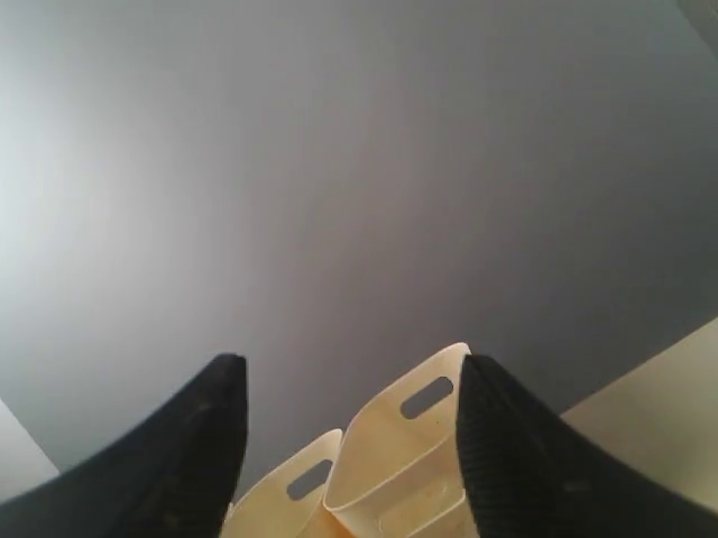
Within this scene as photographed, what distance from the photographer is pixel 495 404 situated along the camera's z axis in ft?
0.31

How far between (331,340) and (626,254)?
20.82 inches

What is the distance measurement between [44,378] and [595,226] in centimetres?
112.3

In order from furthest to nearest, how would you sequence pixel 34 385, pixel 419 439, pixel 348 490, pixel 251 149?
pixel 34 385 → pixel 251 149 → pixel 419 439 → pixel 348 490

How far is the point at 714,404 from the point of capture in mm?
504

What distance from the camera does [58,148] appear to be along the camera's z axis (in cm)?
106.0

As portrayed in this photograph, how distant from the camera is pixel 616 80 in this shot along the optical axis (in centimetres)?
87.0

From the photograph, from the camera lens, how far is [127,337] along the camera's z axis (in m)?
1.11

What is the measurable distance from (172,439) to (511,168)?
0.90 metres

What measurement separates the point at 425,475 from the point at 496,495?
39.1cm

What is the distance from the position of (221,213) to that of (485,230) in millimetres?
479

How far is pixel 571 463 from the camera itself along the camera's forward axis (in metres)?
0.08

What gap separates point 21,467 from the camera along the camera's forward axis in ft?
4.19

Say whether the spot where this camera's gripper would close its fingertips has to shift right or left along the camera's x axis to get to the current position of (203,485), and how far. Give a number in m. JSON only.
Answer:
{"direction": "left", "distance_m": 0.024}

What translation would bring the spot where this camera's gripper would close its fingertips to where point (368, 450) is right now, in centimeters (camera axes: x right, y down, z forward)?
(1.4, 20.9, 53.2)

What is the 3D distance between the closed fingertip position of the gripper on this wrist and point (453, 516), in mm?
402

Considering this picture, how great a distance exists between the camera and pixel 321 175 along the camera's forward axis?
0.98 metres

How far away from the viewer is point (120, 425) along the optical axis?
1.16 m

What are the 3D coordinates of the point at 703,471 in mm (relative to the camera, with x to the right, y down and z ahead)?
(276, 180, 444)

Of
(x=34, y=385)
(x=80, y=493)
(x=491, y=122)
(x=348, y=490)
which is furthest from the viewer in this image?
(x=34, y=385)

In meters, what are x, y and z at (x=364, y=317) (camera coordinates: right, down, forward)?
(0.013, 0.134, 1.016)

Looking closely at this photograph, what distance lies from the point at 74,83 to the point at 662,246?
41.89 inches

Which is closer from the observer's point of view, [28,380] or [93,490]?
[93,490]

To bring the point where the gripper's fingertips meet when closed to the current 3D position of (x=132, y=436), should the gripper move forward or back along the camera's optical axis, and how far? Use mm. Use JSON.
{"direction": "back", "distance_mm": 37}

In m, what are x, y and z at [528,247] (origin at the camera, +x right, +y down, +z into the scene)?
(0.292, 0.003, 0.940)

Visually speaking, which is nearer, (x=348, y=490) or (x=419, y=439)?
(x=348, y=490)

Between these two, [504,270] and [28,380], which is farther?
[28,380]
